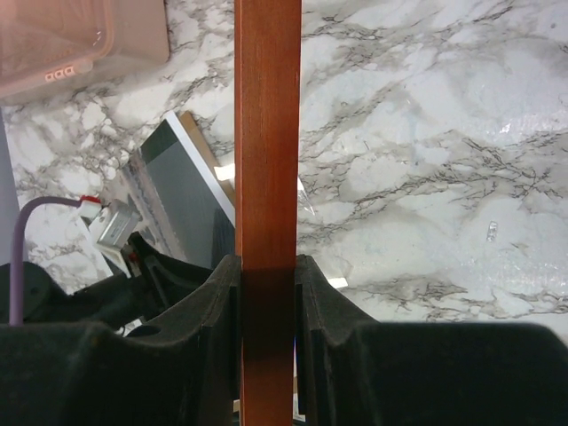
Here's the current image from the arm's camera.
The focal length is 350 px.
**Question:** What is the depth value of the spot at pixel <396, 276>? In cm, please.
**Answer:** 38.9

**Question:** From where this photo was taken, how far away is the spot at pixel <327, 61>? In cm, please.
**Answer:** 38.4

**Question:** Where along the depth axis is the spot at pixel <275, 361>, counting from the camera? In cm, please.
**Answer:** 12.5

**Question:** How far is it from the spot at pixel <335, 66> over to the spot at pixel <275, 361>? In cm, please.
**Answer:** 33.9

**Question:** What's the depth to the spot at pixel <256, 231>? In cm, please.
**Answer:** 11.3

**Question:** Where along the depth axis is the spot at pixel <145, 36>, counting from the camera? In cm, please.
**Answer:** 42.5

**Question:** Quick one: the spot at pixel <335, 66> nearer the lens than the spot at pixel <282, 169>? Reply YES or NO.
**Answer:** NO.

